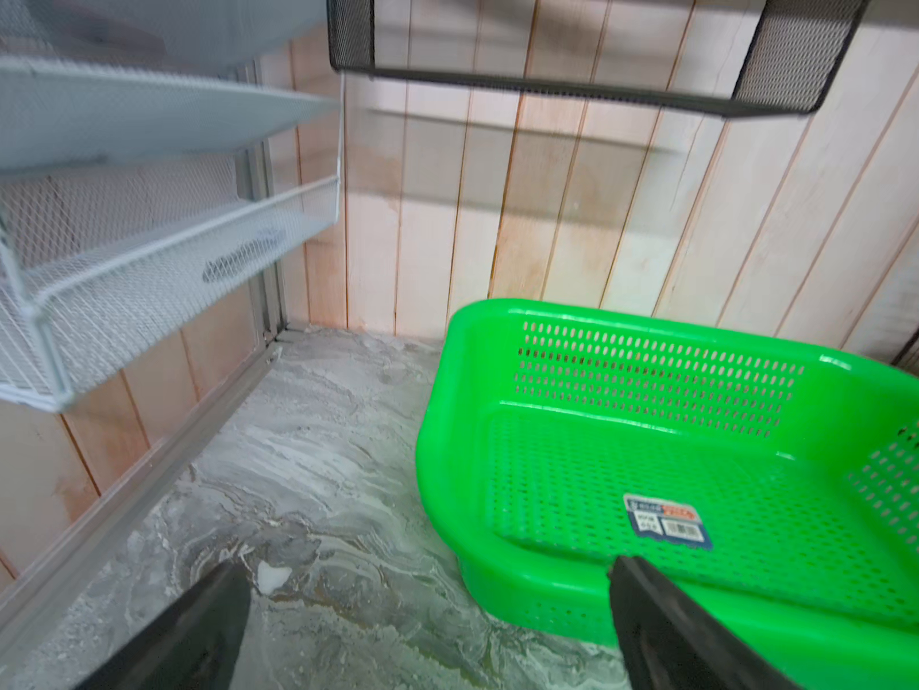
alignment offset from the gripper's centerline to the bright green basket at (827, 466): 13 inches to the right and 5 inches down
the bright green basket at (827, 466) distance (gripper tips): 16 inches
